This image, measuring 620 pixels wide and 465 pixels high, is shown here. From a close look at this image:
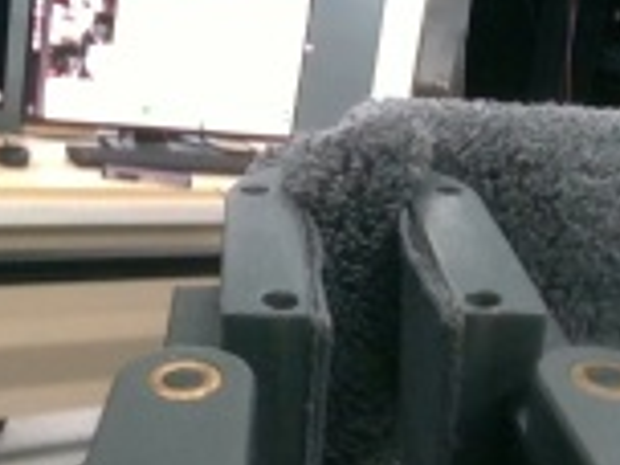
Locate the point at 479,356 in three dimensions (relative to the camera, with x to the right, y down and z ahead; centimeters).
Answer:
(1.5, 1.1, 7.9)

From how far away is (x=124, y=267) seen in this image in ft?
3.892

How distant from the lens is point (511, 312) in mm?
79

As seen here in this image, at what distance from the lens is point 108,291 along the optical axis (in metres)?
1.547

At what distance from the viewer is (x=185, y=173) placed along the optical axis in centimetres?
168.1

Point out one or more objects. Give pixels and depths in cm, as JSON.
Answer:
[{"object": "towel", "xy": [613, 254], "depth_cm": 13.6}]

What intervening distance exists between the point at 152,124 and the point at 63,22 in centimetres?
28.1

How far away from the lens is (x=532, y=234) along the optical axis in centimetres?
12.9

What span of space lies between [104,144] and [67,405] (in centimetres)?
52.4

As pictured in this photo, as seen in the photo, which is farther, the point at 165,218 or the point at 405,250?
the point at 165,218

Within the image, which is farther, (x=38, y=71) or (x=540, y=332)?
(x=38, y=71)

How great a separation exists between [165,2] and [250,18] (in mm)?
192

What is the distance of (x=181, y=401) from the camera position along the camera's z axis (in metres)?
0.069

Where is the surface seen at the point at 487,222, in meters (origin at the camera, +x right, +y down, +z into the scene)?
(0.019, -0.001, 0.097)

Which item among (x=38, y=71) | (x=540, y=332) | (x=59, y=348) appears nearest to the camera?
(x=540, y=332)

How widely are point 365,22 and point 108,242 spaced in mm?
3935

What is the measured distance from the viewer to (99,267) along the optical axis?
116.5 centimetres

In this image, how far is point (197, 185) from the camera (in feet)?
5.320
